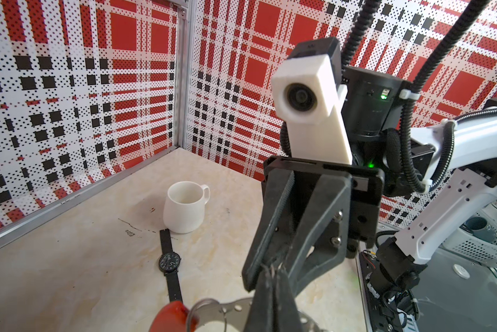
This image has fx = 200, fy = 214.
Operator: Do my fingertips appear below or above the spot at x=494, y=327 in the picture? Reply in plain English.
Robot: In the picture, the fingertips are above the spot at x=494, y=327.
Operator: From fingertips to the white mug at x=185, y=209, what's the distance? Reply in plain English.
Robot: Distance from the claw tips to the white mug at x=185, y=209 is estimated at 15.6 inches.
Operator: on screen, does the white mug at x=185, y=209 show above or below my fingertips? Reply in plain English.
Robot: The white mug at x=185, y=209 appears above the fingertips in the shot.
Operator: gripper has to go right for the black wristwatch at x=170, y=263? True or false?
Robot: false
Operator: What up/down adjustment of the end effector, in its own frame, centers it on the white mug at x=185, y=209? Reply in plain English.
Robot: The up/down offset of the white mug at x=185, y=209 from the tool axis, in the end effector's frame, is 7.2 inches down.
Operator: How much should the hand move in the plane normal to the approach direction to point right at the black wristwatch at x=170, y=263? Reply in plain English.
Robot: In the gripper's frame, pointing the fingers straight at the black wristwatch at x=170, y=263 calls for a shift of 8.2 inches to the left and 10.0 inches down.
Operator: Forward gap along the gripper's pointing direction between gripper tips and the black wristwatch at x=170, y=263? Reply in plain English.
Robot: Depth-wise, along the approach, the black wristwatch at x=170, y=263 lies in front of the fingers by 8.8 inches.
